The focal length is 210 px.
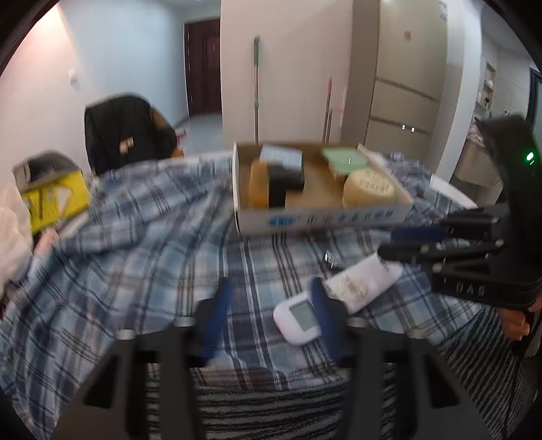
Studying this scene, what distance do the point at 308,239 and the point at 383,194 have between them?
0.112 meters

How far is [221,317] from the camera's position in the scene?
8.4 centimetres

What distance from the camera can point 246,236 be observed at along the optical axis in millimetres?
236

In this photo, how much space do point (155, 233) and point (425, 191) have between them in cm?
42.7

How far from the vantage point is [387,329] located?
0.156 metres

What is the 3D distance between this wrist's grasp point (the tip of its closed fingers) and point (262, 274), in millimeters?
73

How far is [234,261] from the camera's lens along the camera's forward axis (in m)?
0.212

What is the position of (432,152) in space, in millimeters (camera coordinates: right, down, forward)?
(1332, -630, 1242)

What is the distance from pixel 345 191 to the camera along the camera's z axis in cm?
26.4

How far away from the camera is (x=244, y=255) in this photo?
0.717 feet

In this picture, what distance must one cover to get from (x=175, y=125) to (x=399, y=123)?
3.496m

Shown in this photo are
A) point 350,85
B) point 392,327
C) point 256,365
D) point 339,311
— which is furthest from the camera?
point 350,85

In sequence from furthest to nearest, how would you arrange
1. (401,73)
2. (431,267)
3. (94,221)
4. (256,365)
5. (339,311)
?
(401,73), (94,221), (256,365), (431,267), (339,311)

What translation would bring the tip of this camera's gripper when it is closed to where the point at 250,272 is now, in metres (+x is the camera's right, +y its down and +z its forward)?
(-0.020, 0.009, 0.073)

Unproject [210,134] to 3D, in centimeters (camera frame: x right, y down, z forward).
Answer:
(-88.2, -138.9, 275.1)

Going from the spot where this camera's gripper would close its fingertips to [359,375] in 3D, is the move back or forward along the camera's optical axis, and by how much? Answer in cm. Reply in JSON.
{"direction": "back", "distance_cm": 8.4}

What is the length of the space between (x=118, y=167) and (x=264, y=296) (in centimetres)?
139.8

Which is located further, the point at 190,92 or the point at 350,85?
the point at 190,92

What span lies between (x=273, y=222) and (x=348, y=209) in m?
0.086

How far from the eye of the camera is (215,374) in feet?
0.389

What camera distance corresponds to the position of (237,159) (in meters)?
0.337

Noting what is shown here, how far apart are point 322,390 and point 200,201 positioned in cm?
27.1

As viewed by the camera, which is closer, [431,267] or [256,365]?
[431,267]

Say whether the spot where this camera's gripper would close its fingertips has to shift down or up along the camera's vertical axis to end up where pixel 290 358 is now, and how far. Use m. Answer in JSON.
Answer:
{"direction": "down", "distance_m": 0.067}

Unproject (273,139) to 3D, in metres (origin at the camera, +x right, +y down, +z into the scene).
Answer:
(0.023, -0.701, 1.536)

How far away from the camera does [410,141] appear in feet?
3.415
